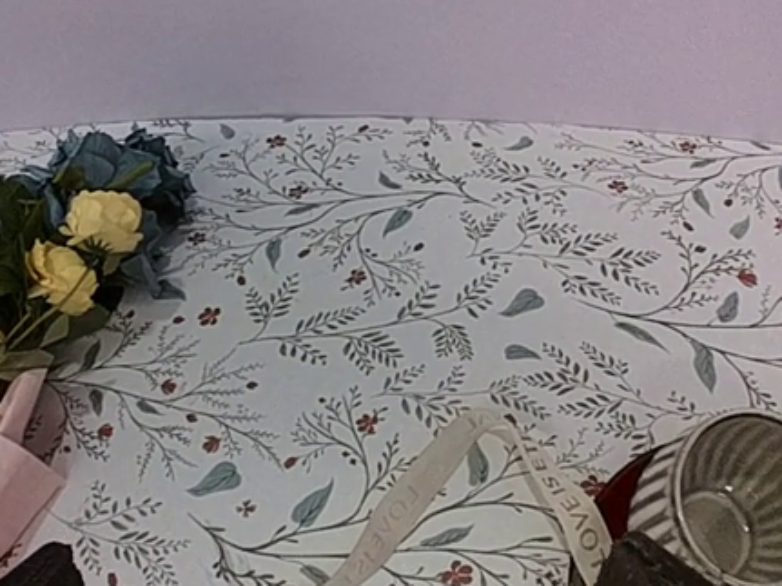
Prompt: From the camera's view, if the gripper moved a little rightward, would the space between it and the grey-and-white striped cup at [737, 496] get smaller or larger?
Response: smaller

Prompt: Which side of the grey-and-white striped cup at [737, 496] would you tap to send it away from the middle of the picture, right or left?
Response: left

